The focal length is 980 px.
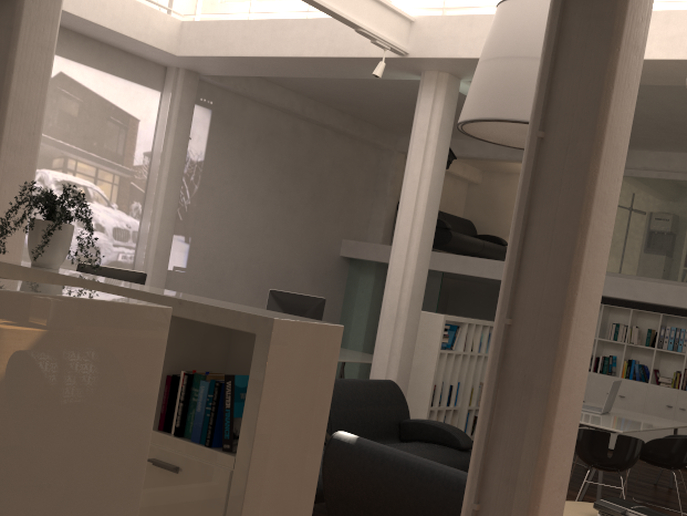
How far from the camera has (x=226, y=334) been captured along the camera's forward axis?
4.98 meters

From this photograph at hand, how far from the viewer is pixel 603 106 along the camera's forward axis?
4.82m

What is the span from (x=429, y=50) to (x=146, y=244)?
230 inches

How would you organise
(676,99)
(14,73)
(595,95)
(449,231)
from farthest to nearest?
(449,231), (676,99), (14,73), (595,95)

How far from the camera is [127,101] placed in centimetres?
1515

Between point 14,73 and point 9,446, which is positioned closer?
point 9,446

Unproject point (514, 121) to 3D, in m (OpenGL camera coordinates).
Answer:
(1.40, 1.11, -8.08)

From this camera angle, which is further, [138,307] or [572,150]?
[572,150]

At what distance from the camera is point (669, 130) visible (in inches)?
614

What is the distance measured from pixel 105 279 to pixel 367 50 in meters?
7.89

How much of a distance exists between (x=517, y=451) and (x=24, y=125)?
485 cm

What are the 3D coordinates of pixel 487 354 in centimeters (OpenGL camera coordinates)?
(214, -144, -1455)

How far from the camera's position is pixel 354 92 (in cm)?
1688

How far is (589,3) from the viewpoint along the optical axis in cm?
491

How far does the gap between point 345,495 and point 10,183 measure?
363 centimetres

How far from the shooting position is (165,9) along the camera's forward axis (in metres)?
14.5

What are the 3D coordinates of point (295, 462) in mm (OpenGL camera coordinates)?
(-223, -955, -4547)

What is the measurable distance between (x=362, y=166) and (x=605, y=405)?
8839mm

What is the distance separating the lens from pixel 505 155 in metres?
19.3

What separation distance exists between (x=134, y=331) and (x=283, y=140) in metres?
14.8

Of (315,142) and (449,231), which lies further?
(449,231)

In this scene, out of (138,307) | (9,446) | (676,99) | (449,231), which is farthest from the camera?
(449,231)

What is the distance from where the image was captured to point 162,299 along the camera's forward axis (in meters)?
4.69
